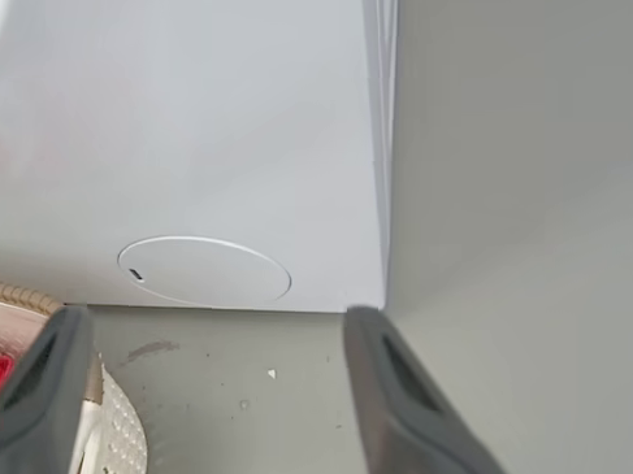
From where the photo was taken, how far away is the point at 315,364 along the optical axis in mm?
481

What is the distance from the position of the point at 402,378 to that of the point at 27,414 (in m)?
0.054

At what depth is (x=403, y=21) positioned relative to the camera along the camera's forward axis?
0.654 m

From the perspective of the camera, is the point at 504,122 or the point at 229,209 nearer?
the point at 229,209

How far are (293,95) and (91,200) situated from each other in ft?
0.472

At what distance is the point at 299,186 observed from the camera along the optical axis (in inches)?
12.81

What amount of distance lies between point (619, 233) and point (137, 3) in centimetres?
40.8

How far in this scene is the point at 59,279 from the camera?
446 mm

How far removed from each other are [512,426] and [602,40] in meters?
0.355

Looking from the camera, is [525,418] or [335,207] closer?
[335,207]

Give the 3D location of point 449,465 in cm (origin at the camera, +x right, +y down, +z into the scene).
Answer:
(1.6, 2.9, 8.2)

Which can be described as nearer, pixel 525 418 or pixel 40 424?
pixel 40 424

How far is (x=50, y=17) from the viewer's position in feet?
0.763

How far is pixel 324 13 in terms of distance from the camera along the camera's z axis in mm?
232

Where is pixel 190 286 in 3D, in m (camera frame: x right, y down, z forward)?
(-0.089, 0.034, 0.440)

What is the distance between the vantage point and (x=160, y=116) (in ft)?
0.925

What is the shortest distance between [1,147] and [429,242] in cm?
33.3

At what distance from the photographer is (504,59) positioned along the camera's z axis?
61.1cm

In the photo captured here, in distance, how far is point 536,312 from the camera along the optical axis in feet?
1.590

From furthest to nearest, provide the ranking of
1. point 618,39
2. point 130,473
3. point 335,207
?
point 618,39
point 130,473
point 335,207

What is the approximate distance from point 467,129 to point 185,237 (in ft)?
0.981

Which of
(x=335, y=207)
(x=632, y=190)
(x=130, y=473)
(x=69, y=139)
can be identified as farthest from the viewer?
(x=632, y=190)

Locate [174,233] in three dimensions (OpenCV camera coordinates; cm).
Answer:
(-8.5, -0.3, 37.5)
